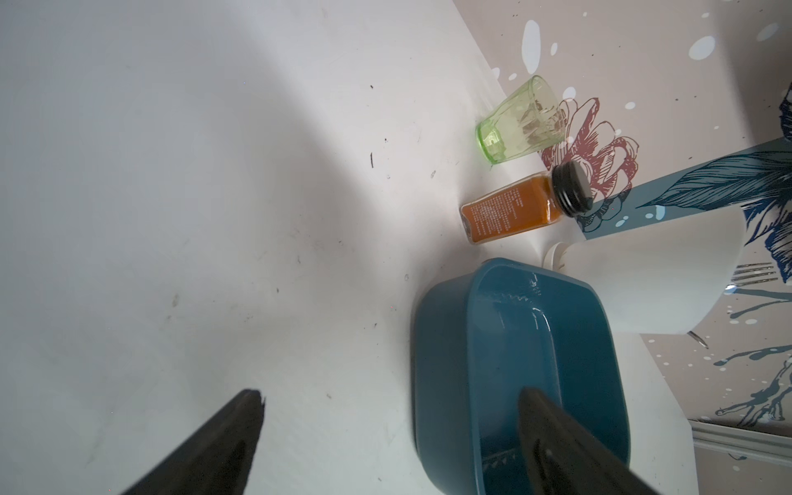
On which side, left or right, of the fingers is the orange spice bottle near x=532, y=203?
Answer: right
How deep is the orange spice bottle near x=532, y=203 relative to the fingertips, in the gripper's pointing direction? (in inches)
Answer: 7
